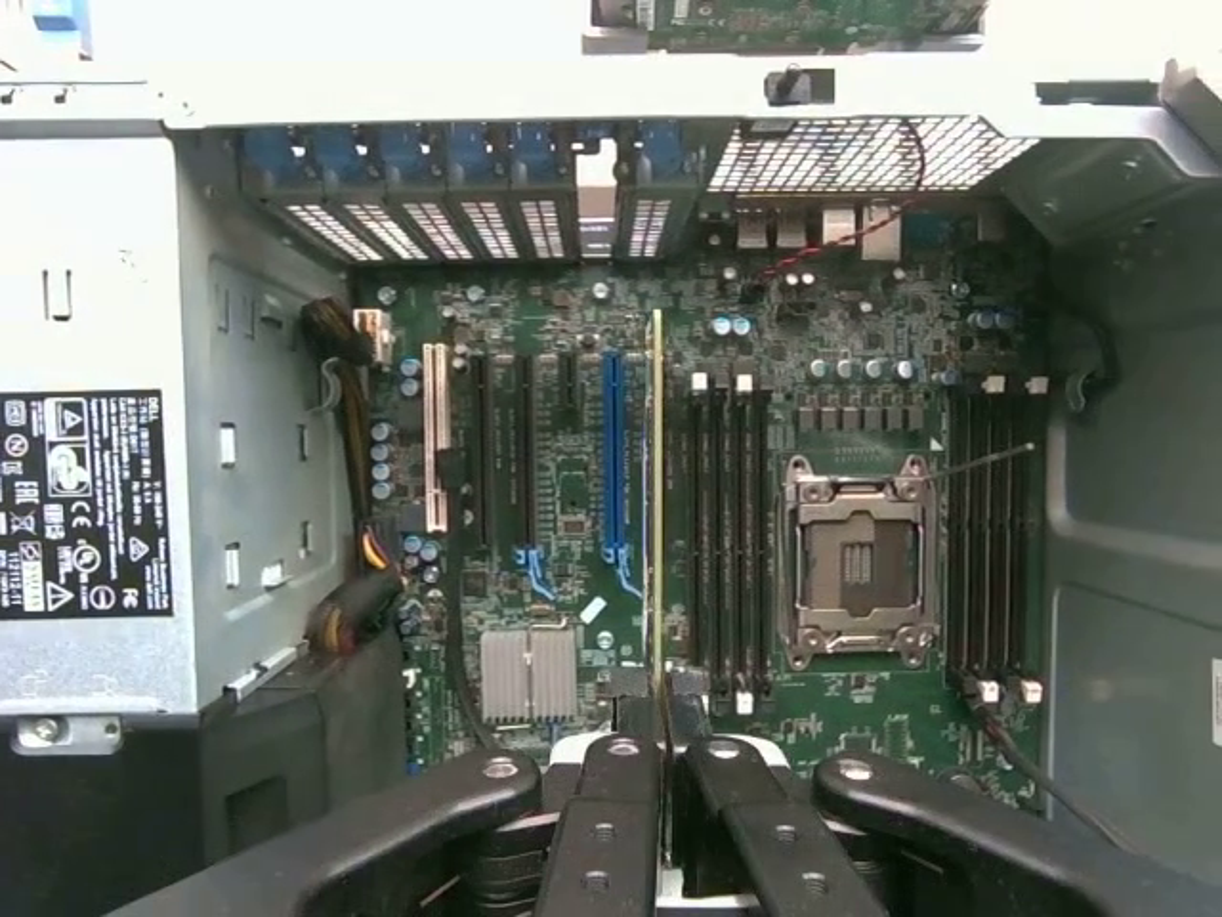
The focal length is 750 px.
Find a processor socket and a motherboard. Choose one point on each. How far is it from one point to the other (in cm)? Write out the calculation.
Processor socket: at (854, 572), depth ≈ 35.8 cm
Motherboard: at (745, 476), depth ≈ 35.7 cm
Gap across the image ≈ 6.9 cm
Depth gap = 35.8 - 35.7 = 0.1 cm
Distance = √(gap across the image² + depth gap²) = √(6.9² + 0.1²) = 6.9 cm
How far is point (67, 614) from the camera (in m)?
0.212
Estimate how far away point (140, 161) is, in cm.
20.6
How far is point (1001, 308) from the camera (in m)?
0.356
